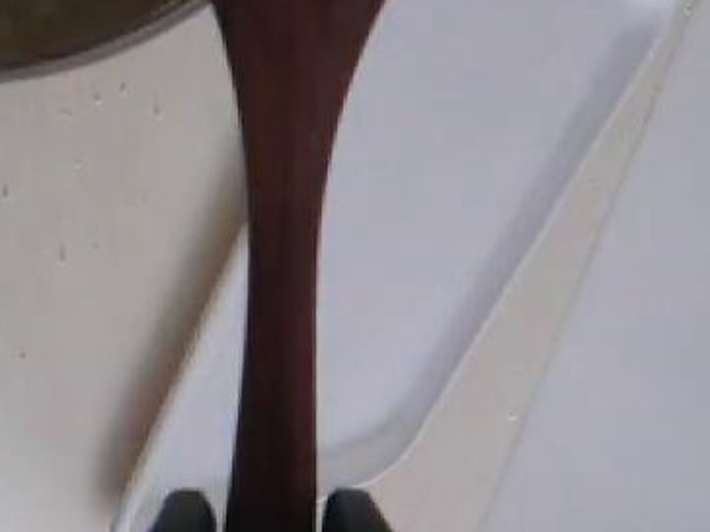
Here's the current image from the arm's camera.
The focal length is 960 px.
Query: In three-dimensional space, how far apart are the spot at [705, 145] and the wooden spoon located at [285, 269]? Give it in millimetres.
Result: Approximately 401 mm.
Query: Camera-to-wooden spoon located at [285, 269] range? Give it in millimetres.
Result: Approximately 111 mm.
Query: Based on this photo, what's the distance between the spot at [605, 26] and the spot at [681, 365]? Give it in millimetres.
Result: Approximately 215 mm.
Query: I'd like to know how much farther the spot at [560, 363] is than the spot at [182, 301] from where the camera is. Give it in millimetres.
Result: Approximately 302 mm.
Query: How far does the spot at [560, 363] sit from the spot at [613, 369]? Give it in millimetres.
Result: Approximately 38 mm.
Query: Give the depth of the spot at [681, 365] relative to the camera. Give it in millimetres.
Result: Approximately 528 mm.
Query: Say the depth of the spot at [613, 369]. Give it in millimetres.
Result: Approximately 565 mm.
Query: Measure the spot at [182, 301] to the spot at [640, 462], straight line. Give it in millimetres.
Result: Approximately 373 mm.
